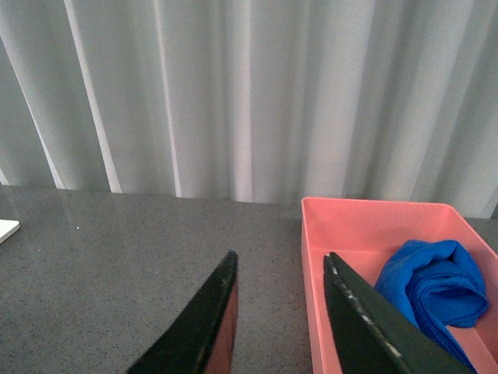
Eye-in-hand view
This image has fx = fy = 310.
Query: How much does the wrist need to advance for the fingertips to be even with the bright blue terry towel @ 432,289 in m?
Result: 0.186 meters
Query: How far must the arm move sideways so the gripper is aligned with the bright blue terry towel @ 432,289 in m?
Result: right: 0.212 meters
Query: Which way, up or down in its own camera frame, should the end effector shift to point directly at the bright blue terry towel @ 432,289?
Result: down
